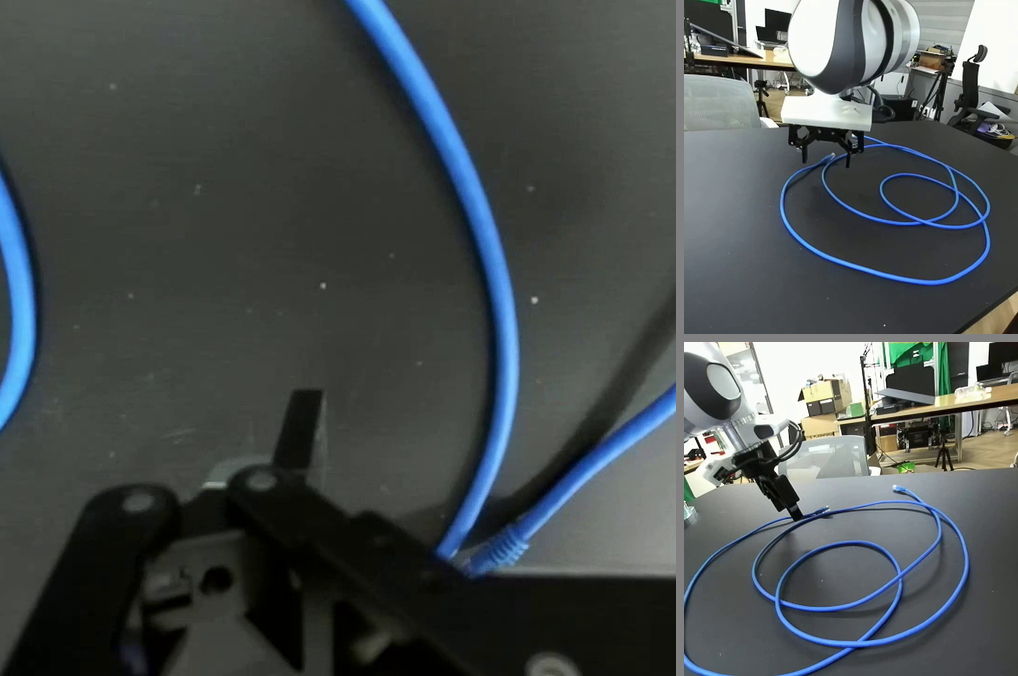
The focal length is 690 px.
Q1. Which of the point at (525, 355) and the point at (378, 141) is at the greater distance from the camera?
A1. the point at (525, 355)

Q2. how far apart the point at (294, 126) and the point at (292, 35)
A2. about 2.0 centimetres

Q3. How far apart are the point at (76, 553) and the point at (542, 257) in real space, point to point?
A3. about 12.8 centimetres

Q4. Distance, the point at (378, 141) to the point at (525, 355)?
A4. about 7.3 centimetres

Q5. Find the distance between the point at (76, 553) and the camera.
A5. about 9.8 centimetres

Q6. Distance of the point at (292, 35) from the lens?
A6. about 15.3 centimetres

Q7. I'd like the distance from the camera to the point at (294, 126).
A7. about 16.4 centimetres

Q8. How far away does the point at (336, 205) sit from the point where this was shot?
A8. about 17.3 centimetres

